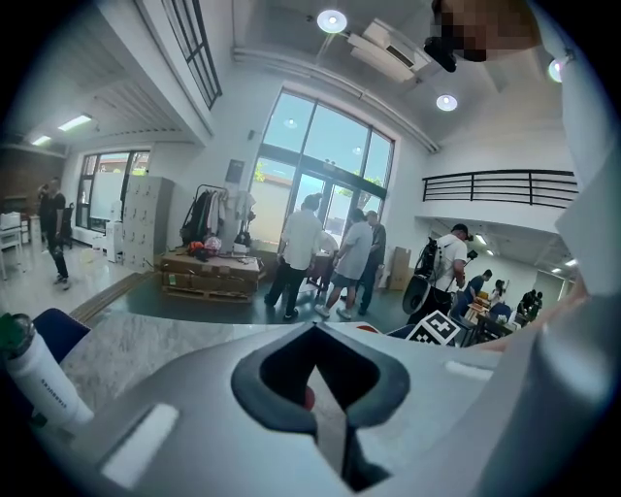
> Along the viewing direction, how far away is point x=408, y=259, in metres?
3.86 m.
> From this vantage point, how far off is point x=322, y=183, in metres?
3.19 m.
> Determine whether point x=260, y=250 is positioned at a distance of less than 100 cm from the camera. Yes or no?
No.
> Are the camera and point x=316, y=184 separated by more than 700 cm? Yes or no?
No.
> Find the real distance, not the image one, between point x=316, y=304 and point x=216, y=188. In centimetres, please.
259 cm.
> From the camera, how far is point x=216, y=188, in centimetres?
219 cm.
